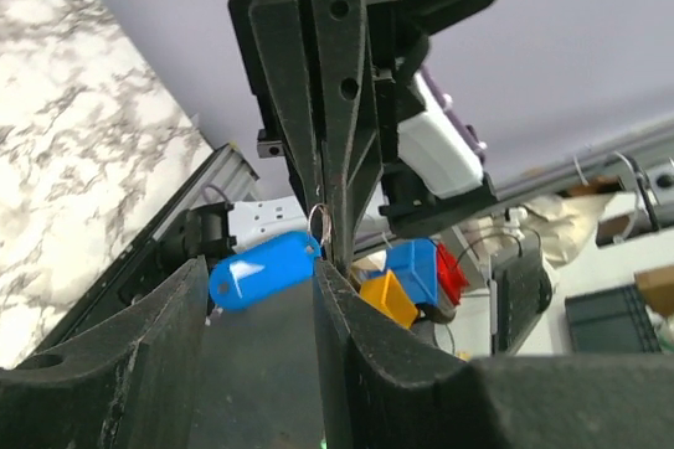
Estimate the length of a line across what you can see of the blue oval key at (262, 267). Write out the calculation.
Real size ≈ 2.0 cm
Edges: (253, 247), (275, 293)
Size in pixels = √((275 - 253)² + (293 - 247)²) = 51 px
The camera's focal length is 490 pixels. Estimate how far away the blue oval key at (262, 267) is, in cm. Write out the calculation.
Distance = focal length × real size / size in pixels = 490 × 2.0 / 51 = 19.2 cm
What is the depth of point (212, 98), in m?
0.884
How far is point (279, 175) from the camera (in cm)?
95.3
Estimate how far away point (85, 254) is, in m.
0.618
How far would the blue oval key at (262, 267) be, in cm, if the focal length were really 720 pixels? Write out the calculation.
Distance = focal length × real size / size in pixels = 720 × 2.0 / 51 = 28.2 cm
